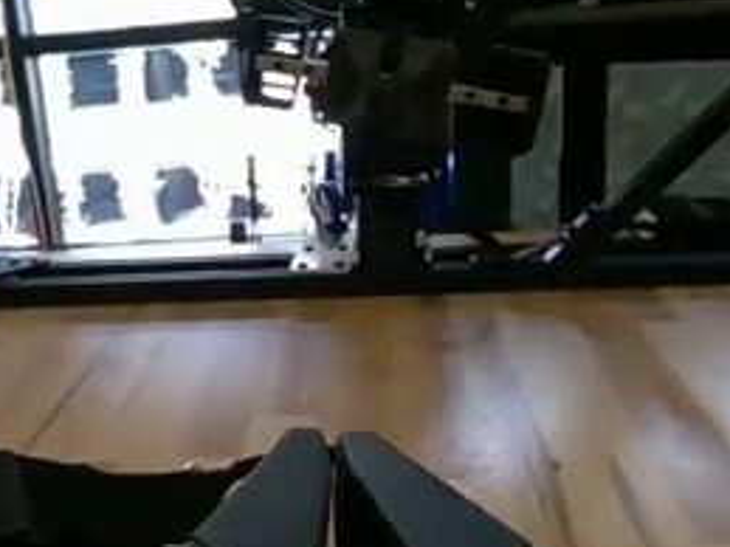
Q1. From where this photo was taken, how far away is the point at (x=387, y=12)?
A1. roughly 23.9 inches

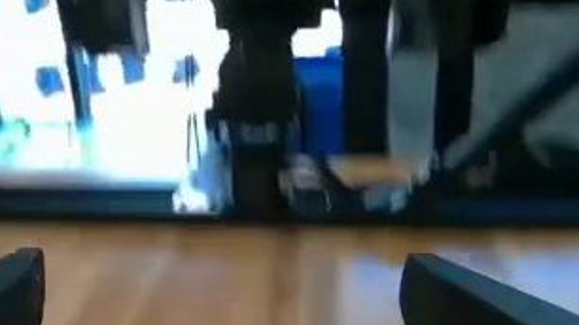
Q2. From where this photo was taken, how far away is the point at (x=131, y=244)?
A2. roughly 23.1 inches

